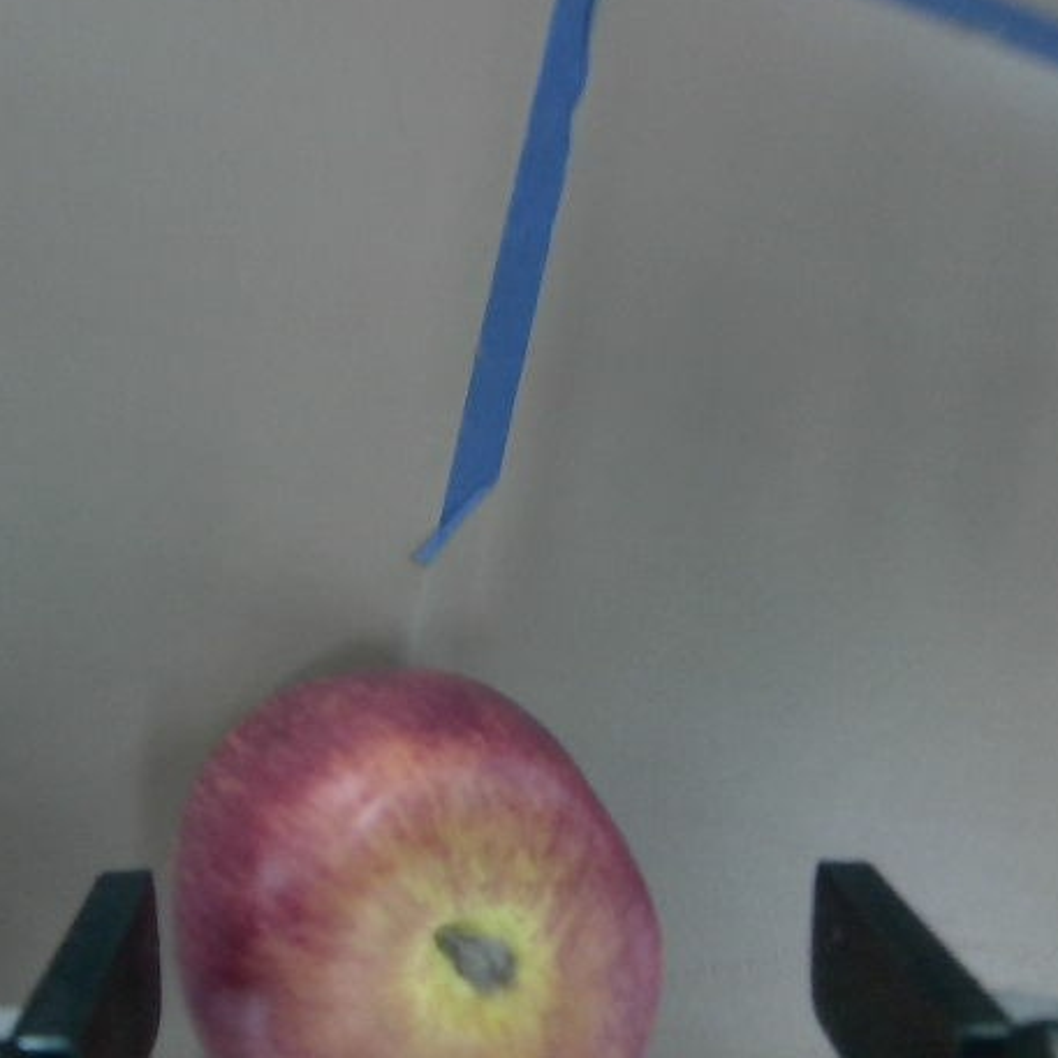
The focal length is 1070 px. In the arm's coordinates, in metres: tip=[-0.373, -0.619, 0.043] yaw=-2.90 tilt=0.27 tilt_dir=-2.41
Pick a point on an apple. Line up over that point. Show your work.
Apple: at (413, 873)
Spot straight below the gripper: (478, 891)
Gap right in the picture ≈ -0.014 m
Gap up in the picture ≈ 0.007 m
Picture right, in the arm's axes = (cos(yaw), sin(yaw)) = (cos(-2.90), sin(-2.90)) = (-0.971, -0.239)
Picture up, in the arm's axes = (-sin(yaw), cos(yaw)) = (0.239, -0.971)
Move = gap right · picture right + gap up · picture up = -0.014 · (-0.971, -0.239) + 0.007 · (0.239, -0.971) = (0.015, -0.003) m
Goal = tip + move = (-0.373, -0.619) + (0.015, -0.003) = (-0.358, -0.622) m
Length of the move = √(0.015² + (-0.003)²) = 0.015 m
Lined up before the move (within 0.02 m)? 0.015 < 0.02, so yes
